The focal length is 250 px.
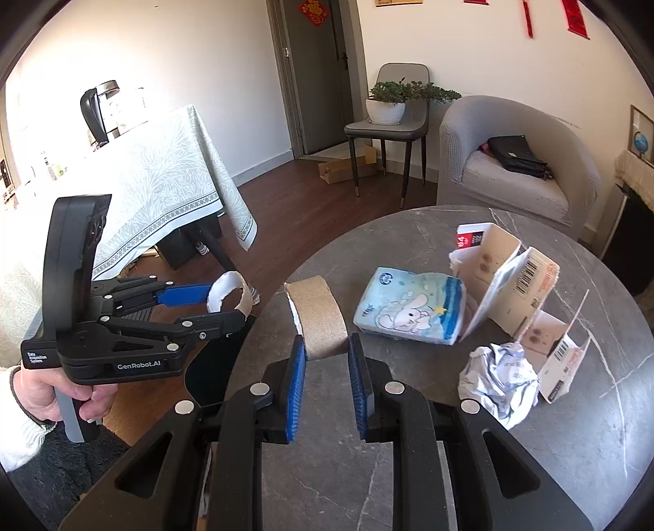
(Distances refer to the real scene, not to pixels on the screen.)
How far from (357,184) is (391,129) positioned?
0.420 meters

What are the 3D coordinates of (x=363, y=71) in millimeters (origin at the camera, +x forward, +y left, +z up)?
(1282, -254, 1393)

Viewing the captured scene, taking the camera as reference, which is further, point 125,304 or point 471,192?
point 471,192

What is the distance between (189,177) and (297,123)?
1.947m

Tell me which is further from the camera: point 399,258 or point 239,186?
point 239,186

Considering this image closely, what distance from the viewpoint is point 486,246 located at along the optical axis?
0.511 ft

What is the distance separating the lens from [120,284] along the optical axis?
165 mm

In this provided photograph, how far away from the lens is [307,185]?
5.578 ft

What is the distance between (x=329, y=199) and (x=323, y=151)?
1116 mm

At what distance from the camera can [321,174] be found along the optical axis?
5.799ft

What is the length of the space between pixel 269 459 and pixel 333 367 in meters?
0.078

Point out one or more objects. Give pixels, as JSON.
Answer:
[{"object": "white sleeve", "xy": [18, 425]}]

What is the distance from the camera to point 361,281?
0.225m

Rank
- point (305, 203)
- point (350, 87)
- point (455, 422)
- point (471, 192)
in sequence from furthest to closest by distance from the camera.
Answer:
point (350, 87), point (305, 203), point (471, 192), point (455, 422)

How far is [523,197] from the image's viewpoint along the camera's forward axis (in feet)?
2.288

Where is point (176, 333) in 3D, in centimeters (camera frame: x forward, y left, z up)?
(13.2, 9.3, -3.6)

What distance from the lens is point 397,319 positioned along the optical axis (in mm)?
167

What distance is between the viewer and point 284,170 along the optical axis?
203.7 centimetres
